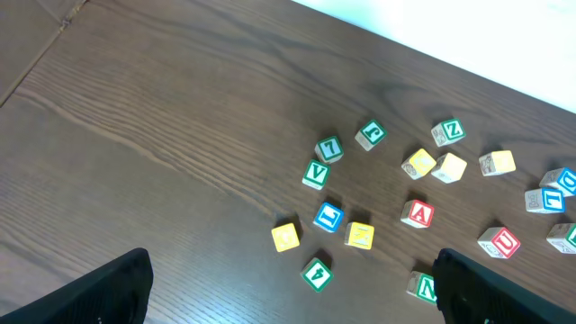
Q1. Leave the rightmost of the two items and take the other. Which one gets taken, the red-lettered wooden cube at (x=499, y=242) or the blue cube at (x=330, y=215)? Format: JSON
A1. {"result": "the blue cube"}

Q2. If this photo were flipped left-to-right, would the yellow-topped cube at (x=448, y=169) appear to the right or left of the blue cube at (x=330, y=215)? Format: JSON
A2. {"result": "left"}

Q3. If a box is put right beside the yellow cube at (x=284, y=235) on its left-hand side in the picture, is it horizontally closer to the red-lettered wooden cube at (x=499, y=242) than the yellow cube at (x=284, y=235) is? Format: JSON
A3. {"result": "no"}

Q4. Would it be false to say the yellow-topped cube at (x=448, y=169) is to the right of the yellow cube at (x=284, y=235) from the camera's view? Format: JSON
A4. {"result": "no"}

